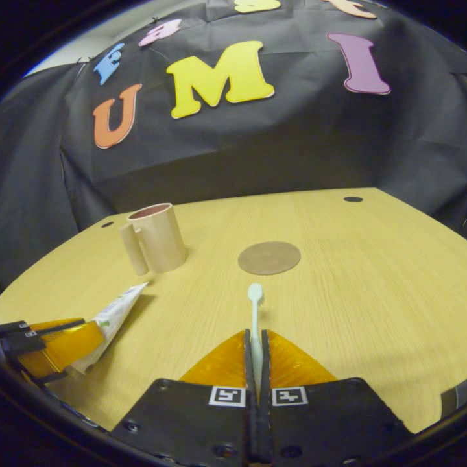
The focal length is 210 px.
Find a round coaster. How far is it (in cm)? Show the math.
Location: (267, 258)
Edge pixels: (238, 258), (300, 258)
Span in the image = 300 - 238 = 62 px
Real span ≈ 8.8 cm
Depth = focal length × real span / span in the image = 210 × 8.8 / 62 = 29.8 cm
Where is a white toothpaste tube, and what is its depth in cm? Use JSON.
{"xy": [111, 316], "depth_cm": 16.2}
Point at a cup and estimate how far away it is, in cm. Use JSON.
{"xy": [152, 239], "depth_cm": 25.8}
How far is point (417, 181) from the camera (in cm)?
50.7
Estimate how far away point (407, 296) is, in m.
0.176
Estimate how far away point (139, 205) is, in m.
0.723
